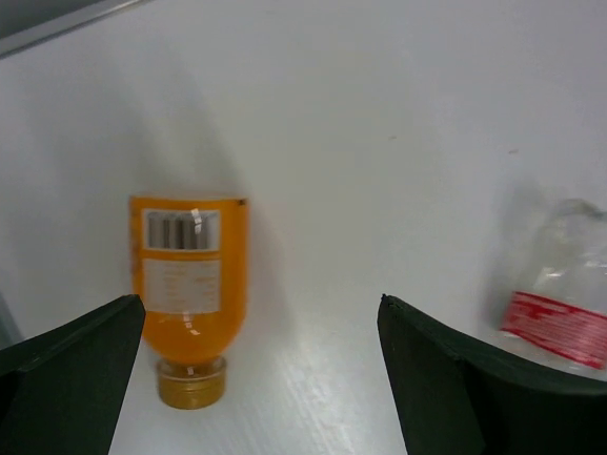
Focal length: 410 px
How far across, left or right, is the orange bottle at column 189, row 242 from the jaws?
a) left by 1.4 in
b) right by 1.4 in
a) left by 1.4 in
What's the along-axis gap between the gripper tips and the orange bottle?
a) 4.0 in
b) 2.1 in
b) 2.1 in
